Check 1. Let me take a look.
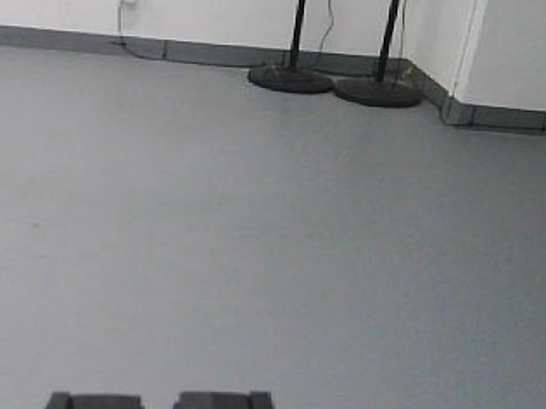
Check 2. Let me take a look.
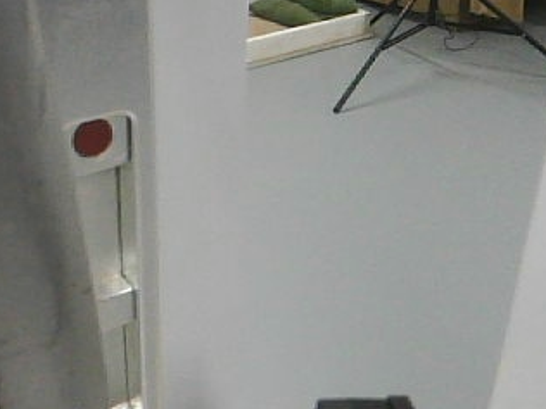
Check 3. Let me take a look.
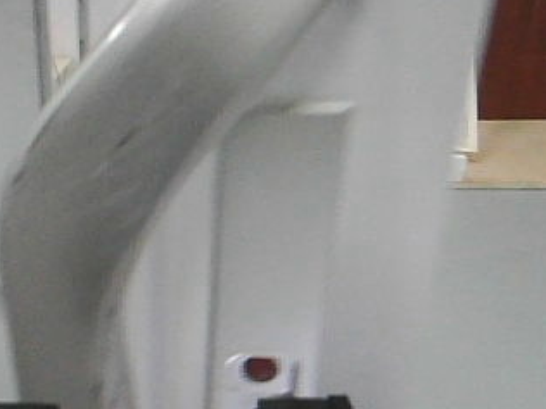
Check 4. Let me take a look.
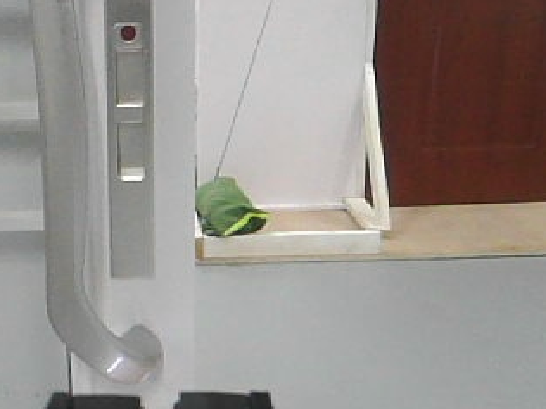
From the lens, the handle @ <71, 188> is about 0.43 m away.
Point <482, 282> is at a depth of 2.81 m.
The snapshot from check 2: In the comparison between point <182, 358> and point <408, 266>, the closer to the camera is point <182, 358>.
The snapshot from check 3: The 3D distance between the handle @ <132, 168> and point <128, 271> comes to 0.03 m.
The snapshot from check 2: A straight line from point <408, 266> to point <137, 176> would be 1.81 m long.
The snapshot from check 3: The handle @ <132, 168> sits 0.17 m from the camera.
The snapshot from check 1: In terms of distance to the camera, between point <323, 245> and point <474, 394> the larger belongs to point <323, 245>.
